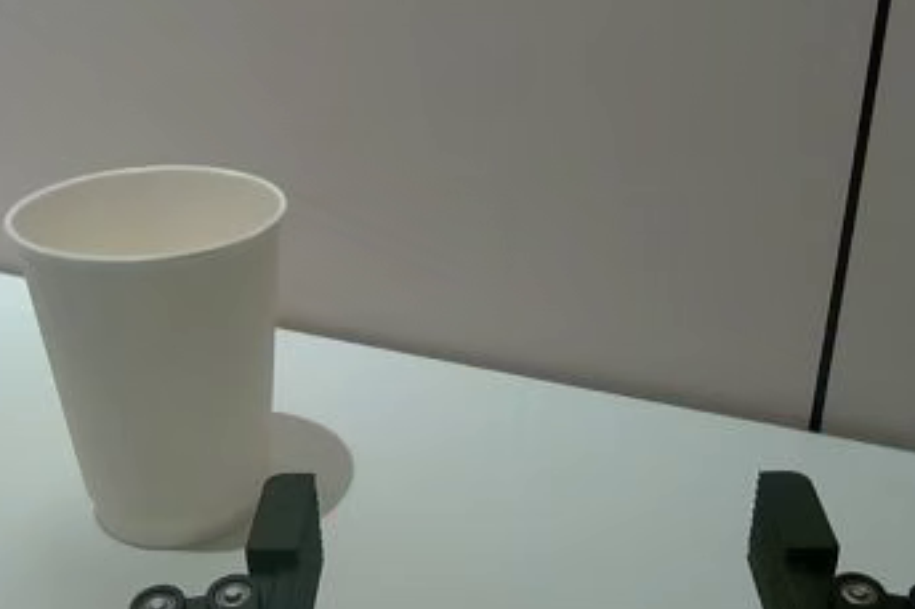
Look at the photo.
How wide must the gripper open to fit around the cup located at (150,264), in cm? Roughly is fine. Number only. 7
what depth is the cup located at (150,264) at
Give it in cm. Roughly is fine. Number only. 30
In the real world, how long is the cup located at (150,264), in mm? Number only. 133
